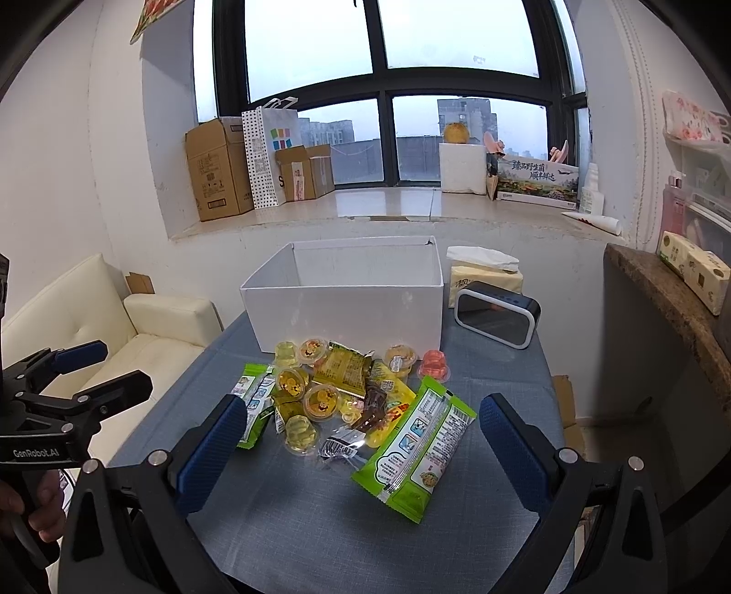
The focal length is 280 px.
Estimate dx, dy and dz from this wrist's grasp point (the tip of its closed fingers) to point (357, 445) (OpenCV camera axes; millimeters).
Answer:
(-4, 94, 135)

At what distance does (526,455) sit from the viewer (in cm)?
6.7

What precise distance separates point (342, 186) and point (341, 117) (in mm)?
319

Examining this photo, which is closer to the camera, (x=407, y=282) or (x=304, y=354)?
(x=304, y=354)

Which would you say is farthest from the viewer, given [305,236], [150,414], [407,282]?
[305,236]

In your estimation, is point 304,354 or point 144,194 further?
point 144,194

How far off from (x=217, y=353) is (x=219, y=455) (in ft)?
1.37

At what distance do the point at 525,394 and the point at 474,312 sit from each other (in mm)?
155

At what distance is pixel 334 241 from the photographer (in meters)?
0.53

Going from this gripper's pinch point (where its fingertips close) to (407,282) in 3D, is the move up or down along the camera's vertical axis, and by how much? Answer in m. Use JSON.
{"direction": "up", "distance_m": 0.103}

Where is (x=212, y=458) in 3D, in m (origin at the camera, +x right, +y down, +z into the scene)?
(-0.049, 0.047, 0.075)

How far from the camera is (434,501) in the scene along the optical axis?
0.22 m

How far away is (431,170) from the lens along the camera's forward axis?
1.03 meters

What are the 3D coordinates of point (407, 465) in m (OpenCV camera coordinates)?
(0.043, 0.139, 0.232)

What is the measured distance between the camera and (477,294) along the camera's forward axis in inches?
15.90

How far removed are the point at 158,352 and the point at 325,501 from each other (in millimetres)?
996

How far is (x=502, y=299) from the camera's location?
0.38 metres

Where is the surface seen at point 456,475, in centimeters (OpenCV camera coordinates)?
(9.8, 16.2, 24.1)

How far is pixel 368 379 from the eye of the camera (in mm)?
331

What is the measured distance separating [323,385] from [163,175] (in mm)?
994

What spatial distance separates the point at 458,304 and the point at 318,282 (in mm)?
292

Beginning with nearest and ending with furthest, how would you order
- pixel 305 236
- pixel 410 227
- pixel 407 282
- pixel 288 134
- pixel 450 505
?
pixel 450 505 < pixel 407 282 < pixel 410 227 < pixel 305 236 < pixel 288 134

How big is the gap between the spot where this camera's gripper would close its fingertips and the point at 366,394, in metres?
0.20

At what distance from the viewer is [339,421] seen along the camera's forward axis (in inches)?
12.57

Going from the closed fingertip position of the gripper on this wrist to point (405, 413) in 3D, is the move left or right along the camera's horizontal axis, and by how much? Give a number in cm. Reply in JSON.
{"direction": "right", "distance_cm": 4.6}

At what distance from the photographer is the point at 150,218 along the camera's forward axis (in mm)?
804

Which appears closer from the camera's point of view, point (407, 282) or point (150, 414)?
point (150, 414)
